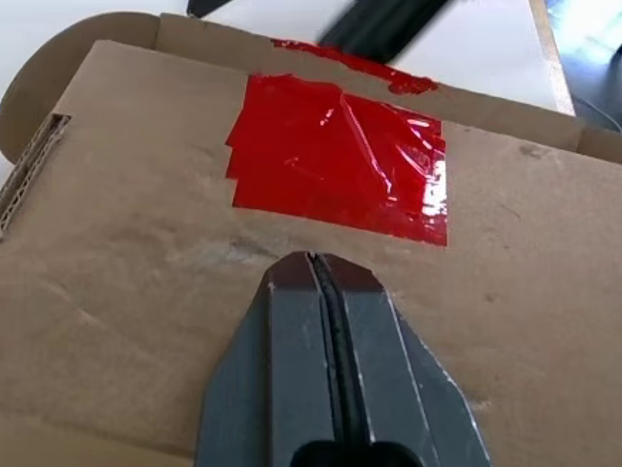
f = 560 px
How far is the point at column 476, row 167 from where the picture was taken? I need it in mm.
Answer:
around 130mm
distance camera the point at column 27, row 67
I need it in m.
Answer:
around 0.158m
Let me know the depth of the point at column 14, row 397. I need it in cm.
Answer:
around 7.9cm
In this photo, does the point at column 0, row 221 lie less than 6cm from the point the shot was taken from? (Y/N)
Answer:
N
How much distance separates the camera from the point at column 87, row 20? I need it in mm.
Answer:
around 160mm
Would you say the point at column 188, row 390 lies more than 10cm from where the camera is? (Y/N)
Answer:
N
